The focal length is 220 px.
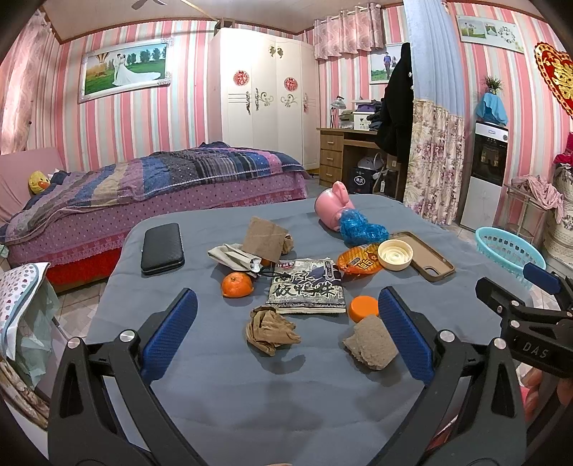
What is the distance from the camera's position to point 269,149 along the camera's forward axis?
2821 mm

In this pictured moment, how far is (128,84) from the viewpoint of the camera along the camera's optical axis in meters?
1.85

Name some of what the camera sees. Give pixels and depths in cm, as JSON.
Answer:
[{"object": "black snack packet", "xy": [306, 286], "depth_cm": 28.0}, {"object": "bed", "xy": [143, 201], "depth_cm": 94.8}, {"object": "tangerine", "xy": [236, 284], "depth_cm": 27.8}, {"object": "orange cap", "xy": [364, 308], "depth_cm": 24.4}, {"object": "grey-blue table", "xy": [222, 387], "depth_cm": 16.2}, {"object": "crumpled brown wad", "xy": [271, 331], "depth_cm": 19.6}]

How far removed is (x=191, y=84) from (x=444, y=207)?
3297mm

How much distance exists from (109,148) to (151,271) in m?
2.93

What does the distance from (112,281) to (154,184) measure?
0.87m

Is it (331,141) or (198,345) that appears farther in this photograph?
(331,141)

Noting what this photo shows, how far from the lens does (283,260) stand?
34.9 cm

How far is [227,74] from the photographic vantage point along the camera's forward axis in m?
2.13

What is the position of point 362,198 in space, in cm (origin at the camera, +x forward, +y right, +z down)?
(62.9, 22.5, -8.8)

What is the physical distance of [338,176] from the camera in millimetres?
2541

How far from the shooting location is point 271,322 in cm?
20.3

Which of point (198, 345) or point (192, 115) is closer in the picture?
point (198, 345)

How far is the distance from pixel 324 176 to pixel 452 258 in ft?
8.14

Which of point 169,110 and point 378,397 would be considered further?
point 169,110

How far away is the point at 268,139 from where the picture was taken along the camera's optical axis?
9.062ft

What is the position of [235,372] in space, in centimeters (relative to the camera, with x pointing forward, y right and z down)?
(17.9, -5.0, 14.2)

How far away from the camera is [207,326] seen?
232 millimetres
